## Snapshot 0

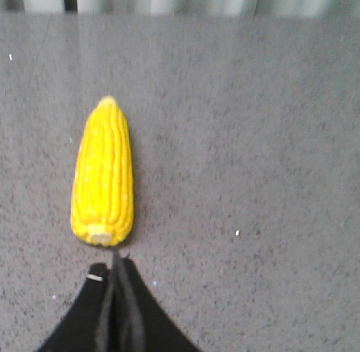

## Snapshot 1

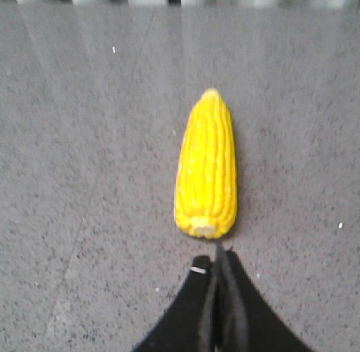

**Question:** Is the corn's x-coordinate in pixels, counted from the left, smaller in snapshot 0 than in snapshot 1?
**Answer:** yes

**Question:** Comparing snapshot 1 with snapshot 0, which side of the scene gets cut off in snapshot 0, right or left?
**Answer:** left

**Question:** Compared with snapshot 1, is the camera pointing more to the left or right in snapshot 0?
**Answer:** right

